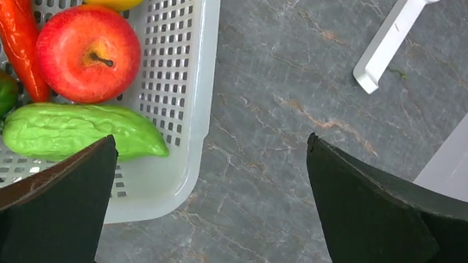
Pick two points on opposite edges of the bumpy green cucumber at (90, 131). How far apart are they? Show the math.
Real span ≈ 11.8 cm
Edge pixels: (2, 131), (159, 131)
Apparent span = 159 − 2 = 157 px
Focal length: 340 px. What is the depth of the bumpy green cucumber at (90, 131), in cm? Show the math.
Depth = focal length × real span ÷ apparent span = 340 × 11.8 ÷ 157 = 25.6 cm
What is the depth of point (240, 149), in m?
0.388
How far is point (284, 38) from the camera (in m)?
0.400
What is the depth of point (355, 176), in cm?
10.0
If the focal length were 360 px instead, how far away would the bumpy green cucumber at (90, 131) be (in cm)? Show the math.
Depth = focal length × real span ÷ apparent span = 360 × 11.8 ÷ 157 = 27.1 cm
